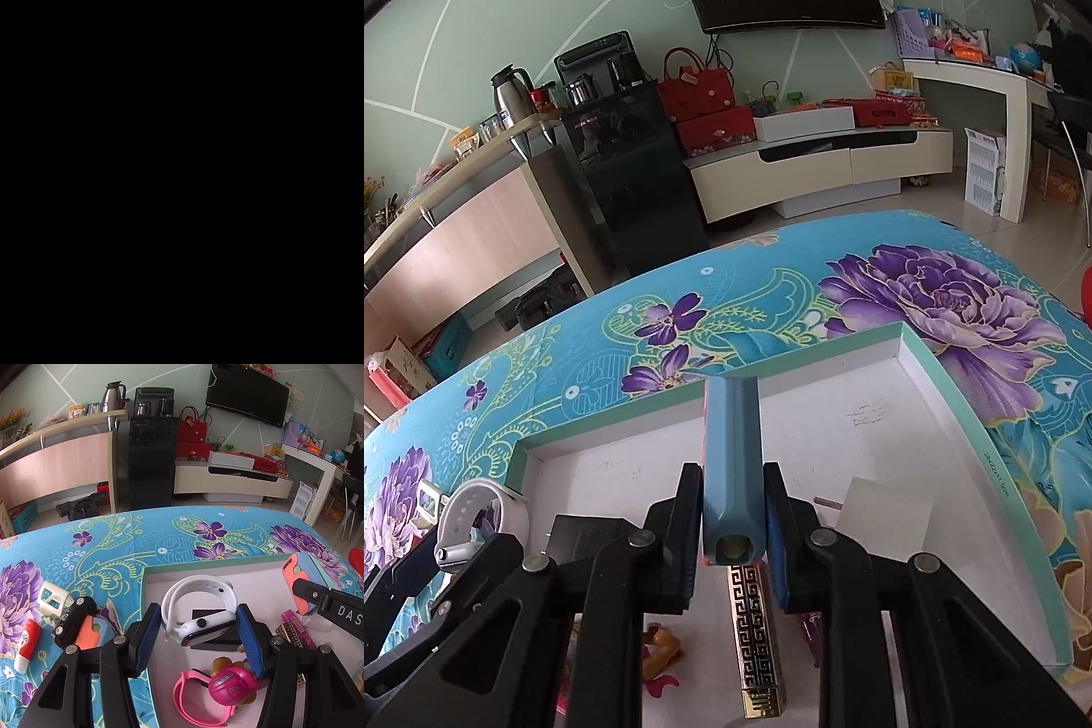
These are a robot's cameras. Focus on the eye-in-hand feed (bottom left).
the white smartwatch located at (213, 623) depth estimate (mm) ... 93
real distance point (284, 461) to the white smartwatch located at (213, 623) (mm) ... 2124
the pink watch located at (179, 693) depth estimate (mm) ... 112
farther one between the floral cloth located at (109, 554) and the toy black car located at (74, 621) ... floral cloth
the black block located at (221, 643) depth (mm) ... 140
